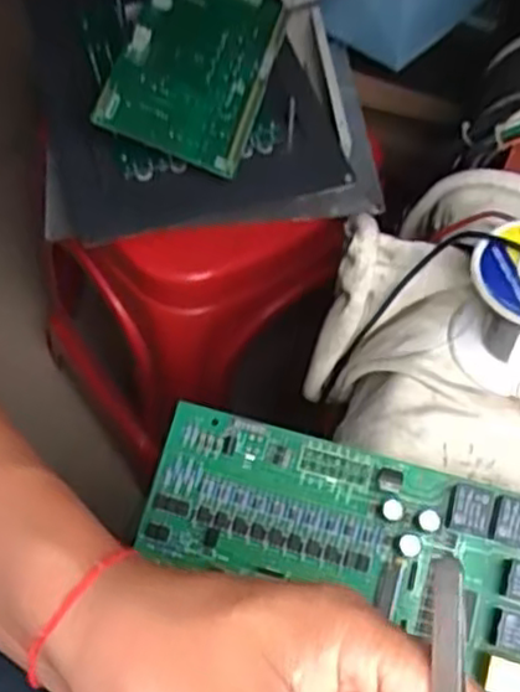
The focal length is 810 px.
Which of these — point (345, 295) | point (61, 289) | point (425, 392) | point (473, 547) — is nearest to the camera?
point (473, 547)

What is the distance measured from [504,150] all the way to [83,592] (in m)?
0.40

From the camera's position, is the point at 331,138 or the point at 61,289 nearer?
the point at 331,138

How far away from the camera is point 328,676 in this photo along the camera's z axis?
0.790ft

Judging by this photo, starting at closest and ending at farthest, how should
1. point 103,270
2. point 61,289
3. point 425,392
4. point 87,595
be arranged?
point 87,595
point 425,392
point 103,270
point 61,289

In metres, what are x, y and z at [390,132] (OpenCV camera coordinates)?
(0.146, -0.240, 0.911)

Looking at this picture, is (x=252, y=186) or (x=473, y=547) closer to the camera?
(x=473, y=547)

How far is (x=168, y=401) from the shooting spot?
34.21 inches

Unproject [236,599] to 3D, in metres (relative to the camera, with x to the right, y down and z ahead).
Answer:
(-0.007, 0.075, 0.245)

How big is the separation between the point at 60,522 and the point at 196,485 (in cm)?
10.3

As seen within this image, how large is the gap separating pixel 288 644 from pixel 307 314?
628mm

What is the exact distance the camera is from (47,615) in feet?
0.83

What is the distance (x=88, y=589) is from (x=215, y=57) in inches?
20.08

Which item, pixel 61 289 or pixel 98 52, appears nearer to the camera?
pixel 98 52

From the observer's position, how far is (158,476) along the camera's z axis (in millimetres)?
370

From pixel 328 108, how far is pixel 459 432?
38.3cm

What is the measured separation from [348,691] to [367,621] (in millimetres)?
20

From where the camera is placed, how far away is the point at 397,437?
0.41m

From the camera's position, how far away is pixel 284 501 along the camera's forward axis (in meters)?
0.36

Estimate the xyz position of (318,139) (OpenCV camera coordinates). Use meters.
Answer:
(0.048, -0.172, 0.671)

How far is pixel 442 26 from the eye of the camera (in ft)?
2.56

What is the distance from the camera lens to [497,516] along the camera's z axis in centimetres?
33.7

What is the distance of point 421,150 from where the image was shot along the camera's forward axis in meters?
0.92
